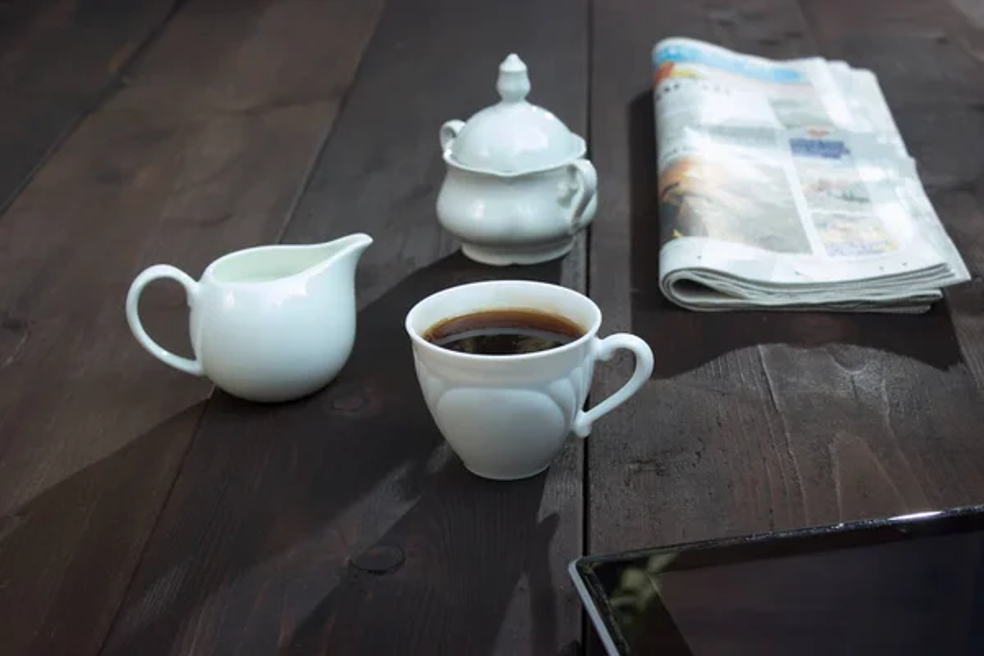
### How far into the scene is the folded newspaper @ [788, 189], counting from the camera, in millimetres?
The depth is 1023 millimetres.

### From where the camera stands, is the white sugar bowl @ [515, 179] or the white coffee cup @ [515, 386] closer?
It's the white coffee cup.

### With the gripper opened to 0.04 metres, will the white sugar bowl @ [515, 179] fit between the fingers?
no

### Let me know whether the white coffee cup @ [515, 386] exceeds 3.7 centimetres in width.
yes

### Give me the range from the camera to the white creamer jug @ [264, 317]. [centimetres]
Depth: 80.0 centimetres.

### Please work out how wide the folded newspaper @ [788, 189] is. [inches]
Roughly 8.5 inches.

